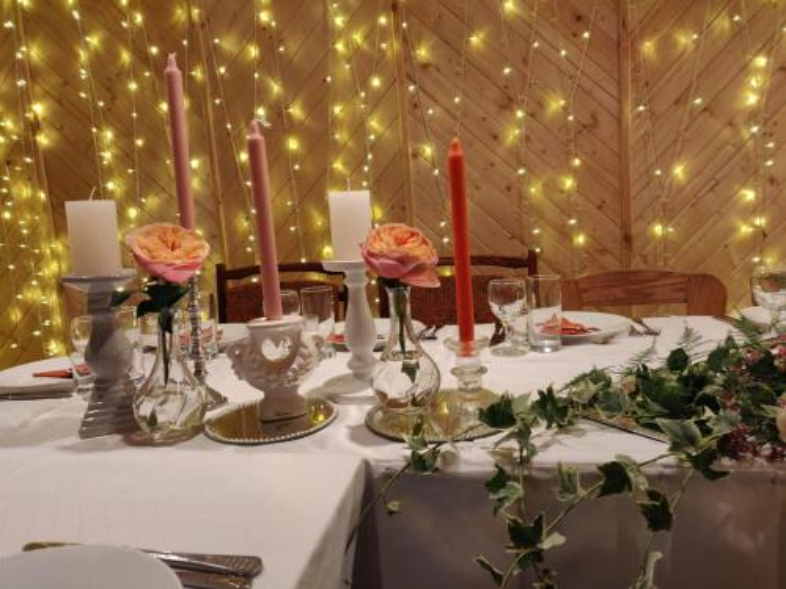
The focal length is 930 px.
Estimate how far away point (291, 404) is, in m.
1.08
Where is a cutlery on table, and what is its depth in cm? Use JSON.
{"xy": [189, 561], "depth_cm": 77.8}
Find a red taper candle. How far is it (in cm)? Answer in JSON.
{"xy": [461, 242], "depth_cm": 99.8}
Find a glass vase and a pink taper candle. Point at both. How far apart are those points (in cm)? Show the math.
Glass vase: pixel (404, 365), depth ≈ 102.2 cm
Pink taper candle: pixel (264, 223), depth ≈ 104.0 cm
Offset in the image plane ≈ 22.1 cm
Depth offset = 104.0 - 102.2 = 1.8 cm
Total distance = √(offset in the image plane² + depth offset²) = √(22.1² + 1.8²) = 22.2 cm
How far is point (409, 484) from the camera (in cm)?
92.4
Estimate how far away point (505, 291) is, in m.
1.31
